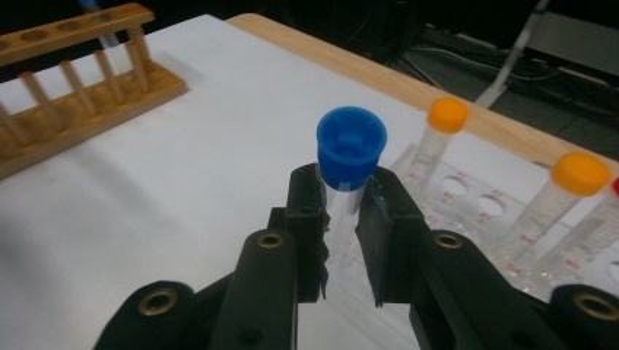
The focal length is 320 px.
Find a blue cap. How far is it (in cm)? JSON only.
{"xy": [351, 133], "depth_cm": 7.1}
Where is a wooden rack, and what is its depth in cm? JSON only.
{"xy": [67, 120], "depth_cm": 31.6}
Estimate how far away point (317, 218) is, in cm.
7.6
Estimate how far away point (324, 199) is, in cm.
8.6
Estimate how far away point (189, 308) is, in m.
0.06
